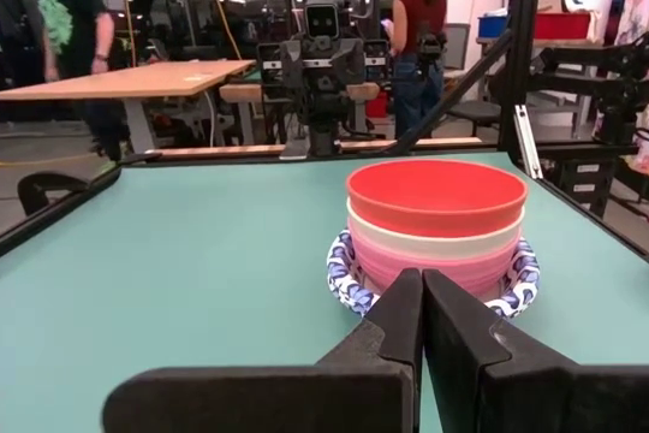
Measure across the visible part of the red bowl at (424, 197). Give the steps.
Physical size ~ 13.3 cm
Edge pixels: (349, 196), (524, 200)
Size in the image = sqrt((524 - 349)**2 + (200 - 196)**2) = 175 px
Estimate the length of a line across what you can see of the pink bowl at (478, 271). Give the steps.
Physical size ~ 11.8 cm
Edge pixels: (361, 265), (510, 264)
Size in the image = sqrt((510 - 361)**2 + (265 - 264)**2) = 149 px
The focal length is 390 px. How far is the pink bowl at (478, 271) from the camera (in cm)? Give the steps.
Depth = focal length * physical size / size in the image = 390 * 11.8 / 149 = 30.9 cm
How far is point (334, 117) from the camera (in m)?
0.712
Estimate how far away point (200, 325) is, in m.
0.342
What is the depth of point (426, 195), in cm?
39.6
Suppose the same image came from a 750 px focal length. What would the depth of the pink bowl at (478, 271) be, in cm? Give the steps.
Depth = focal length * physical size / size in the image = 750 * 11.8 / 149 = 59.4 cm
